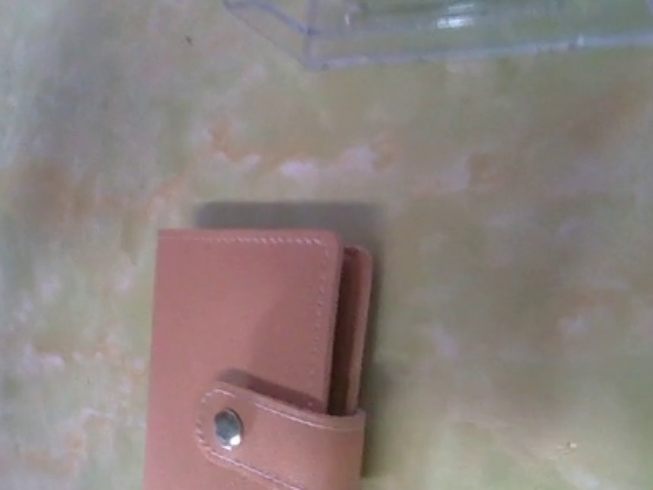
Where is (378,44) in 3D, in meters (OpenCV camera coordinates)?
(0.014, -0.053, 0.169)

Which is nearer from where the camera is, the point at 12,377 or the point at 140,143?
the point at 140,143

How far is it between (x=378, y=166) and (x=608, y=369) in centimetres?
7.7

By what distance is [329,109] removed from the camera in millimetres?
179

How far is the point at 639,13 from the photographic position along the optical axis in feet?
0.409

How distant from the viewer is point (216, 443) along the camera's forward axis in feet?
0.545

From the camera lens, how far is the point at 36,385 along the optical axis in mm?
280

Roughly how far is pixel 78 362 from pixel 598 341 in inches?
8.10

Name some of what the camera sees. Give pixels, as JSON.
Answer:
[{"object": "clear tiered rack", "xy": [512, 2]}]

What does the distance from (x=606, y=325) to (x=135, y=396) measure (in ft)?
0.556

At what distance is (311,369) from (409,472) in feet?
0.117

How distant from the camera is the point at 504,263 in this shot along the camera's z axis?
0.140 m

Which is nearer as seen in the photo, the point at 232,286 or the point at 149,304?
the point at 232,286

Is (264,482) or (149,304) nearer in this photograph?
(264,482)

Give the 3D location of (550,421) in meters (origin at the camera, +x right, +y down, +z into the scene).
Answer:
(0.048, 0.038, 0.130)

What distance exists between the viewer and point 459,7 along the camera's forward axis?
0.153 metres

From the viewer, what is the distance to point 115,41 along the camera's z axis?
255mm

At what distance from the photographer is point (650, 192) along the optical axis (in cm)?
12.1
